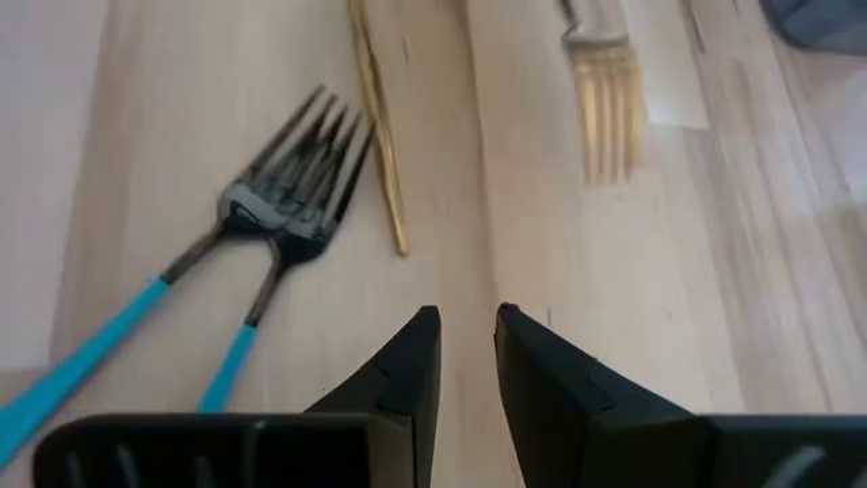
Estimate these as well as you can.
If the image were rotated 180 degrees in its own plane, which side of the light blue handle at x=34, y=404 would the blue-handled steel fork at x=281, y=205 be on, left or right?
Left.
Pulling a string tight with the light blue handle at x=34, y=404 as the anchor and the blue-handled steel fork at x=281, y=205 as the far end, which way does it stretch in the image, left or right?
Right.
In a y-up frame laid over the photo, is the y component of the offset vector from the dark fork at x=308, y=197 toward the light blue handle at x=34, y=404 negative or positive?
Negative.
